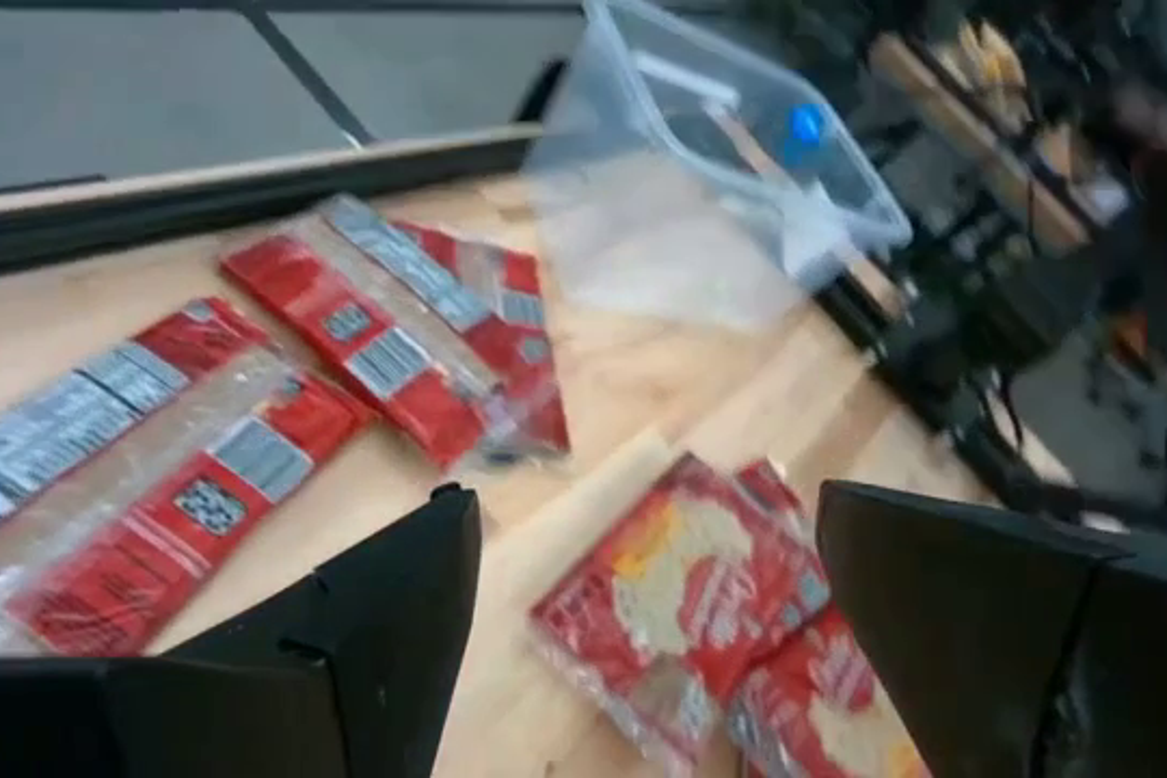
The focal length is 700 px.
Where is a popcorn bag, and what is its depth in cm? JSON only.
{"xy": [70, 517], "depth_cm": 26.5}
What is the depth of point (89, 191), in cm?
34.5
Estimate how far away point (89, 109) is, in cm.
138.8
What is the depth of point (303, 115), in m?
1.722
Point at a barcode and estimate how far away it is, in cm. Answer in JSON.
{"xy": [387, 364], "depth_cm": 37.5}
